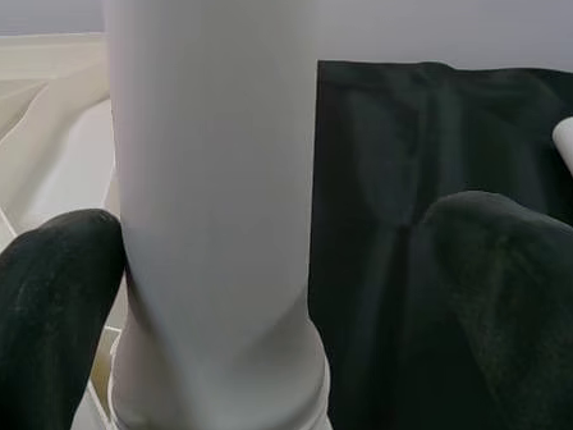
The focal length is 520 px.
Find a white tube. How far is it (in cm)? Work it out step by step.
Pixel: (220, 389)
Edge pixels: (119, 183), (311, 179)
Apparent size = √((311 - 119)² + (183 - 179)²) = 192 px
True size ≈ 3.2 cm
Depth = focal length × true size / apparent size = 520 × 3.2 / 192 = 8.7 cm
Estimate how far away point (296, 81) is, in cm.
8.0
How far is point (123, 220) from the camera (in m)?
0.091
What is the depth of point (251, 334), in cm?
8.8
